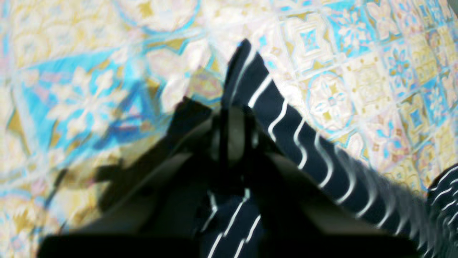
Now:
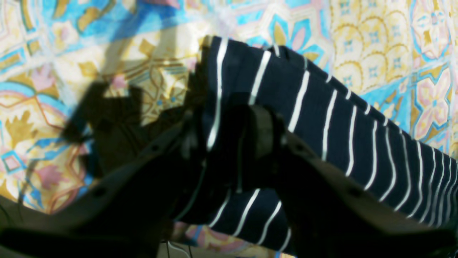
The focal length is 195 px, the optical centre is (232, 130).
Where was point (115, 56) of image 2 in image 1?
[87, 166]
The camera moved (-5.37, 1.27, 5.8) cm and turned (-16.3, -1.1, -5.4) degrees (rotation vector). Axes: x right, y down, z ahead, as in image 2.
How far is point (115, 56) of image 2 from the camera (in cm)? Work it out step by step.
In image 1: (87, 166)
Lens distortion: small
Without the rotation = (87, 166) rotated by (16.3, 1.1, 5.4) degrees = (93, 97)
Shift in y = 97 - 56 = 41 px
Pixels from centre = 97 - 130 = -33 px
Depth = (focal length * move down - pixels from centre * move ahead) / shift = (195 * 1.27 - (-33) * 5.8) / 41 = (247.65 - (-191.4)) / 41 = 439.05 / 41 = 10.7 cm
